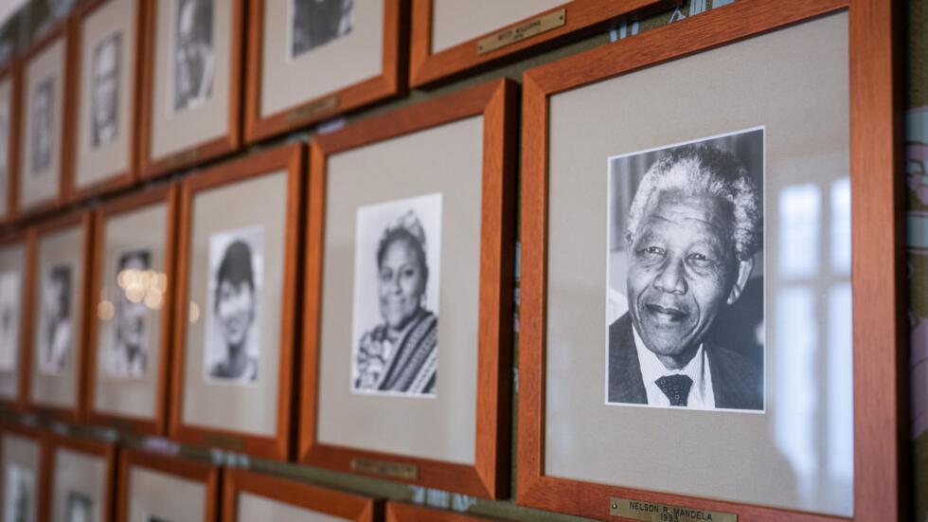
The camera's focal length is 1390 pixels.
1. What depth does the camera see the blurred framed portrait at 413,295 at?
118.0 cm
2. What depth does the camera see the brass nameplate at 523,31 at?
108.8 cm
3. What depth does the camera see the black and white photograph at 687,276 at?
96.7 cm
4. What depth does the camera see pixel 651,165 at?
100.1 cm
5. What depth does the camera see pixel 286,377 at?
131.1 cm
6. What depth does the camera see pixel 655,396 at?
98.4 cm
